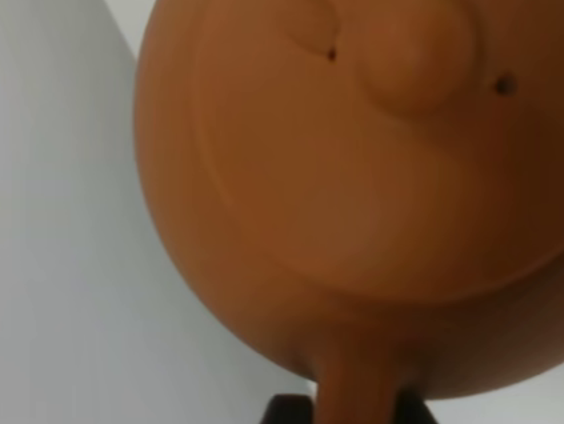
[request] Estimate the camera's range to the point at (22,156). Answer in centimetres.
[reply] 44.1cm
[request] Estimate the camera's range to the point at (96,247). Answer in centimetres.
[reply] 44.7cm
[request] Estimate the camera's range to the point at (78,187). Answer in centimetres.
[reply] 45.1cm
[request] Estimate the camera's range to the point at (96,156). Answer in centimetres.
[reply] 45.7cm
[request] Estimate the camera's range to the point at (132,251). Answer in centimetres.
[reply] 45.4cm
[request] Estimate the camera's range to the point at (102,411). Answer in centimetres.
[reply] 42.9cm
